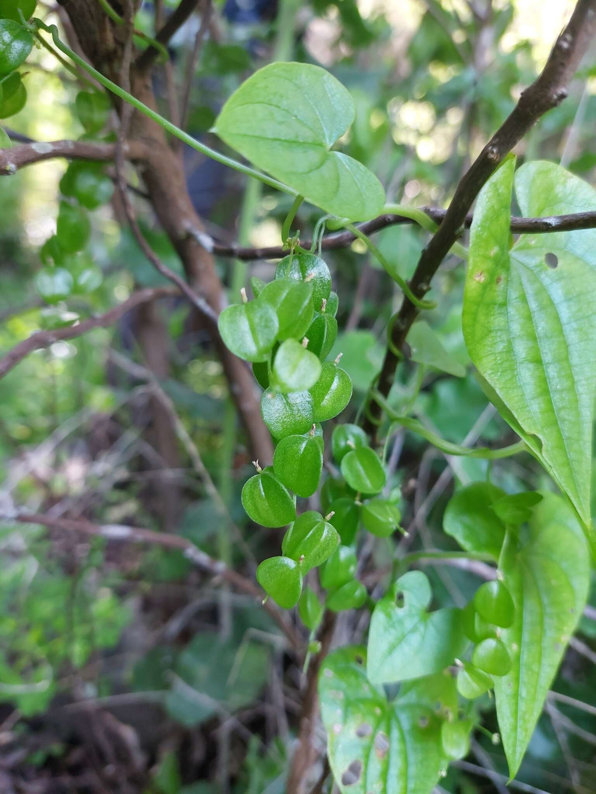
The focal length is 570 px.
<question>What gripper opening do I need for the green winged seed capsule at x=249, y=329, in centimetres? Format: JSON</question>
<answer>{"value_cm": 1}</answer>
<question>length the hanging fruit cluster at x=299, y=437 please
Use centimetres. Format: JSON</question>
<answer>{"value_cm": 6}</answer>
